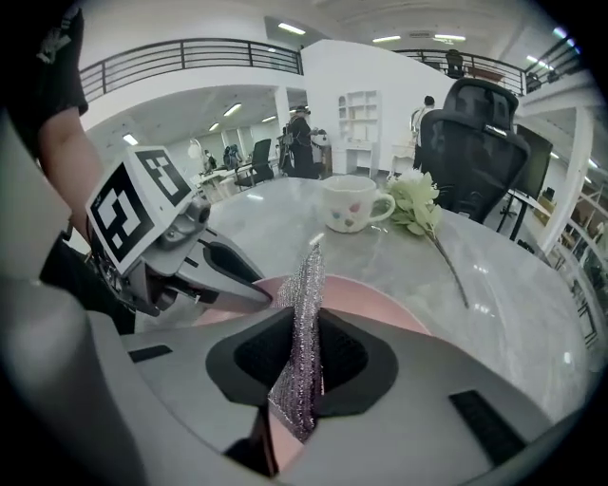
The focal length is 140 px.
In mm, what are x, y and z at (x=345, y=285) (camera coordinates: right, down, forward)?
(43, 51, 149)

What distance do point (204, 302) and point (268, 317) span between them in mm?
75

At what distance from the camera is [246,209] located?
436mm

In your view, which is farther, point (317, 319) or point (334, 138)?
point (334, 138)

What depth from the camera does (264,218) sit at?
1.198 feet

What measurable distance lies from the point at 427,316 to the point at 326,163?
3756 millimetres

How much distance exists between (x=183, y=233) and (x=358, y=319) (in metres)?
0.15

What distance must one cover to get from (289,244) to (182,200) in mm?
190

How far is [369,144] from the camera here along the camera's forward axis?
9.045ft

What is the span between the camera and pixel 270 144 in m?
2.05

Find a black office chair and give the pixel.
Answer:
(472, 133)

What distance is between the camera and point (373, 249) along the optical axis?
0.23 meters

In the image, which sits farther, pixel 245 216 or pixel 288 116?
pixel 288 116

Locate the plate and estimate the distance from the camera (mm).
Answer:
(385, 306), 126 mm

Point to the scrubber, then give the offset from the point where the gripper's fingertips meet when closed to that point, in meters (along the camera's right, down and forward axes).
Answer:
[304, 318], offset (0.006, 0.003, -0.013)

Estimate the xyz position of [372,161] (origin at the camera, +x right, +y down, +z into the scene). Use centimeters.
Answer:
(153.2, -174.7, 289.6)

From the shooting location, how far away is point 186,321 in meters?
0.16

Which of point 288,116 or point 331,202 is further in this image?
point 288,116

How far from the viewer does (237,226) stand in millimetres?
355

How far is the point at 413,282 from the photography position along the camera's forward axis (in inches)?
6.68
